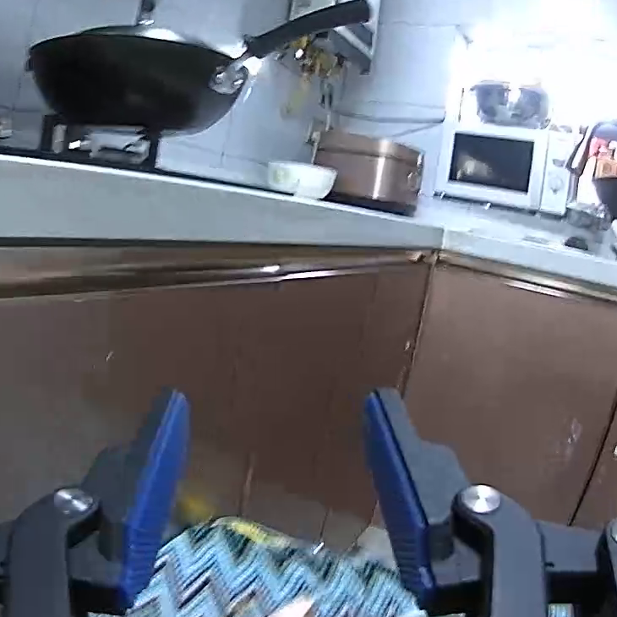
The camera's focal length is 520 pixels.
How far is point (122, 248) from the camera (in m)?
0.339
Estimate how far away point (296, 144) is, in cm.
154.9
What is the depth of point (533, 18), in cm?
137.9
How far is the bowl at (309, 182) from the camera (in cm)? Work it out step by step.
True span ≈ 17.1 cm
Edge pixels: (267, 176), (333, 183)
Apparent span = √((333 - 267)² + (183 - 176)²) = 66 px
Depth = focal length · true span / apparent span = 520 · 17.1 / 66 = 134.7 cm
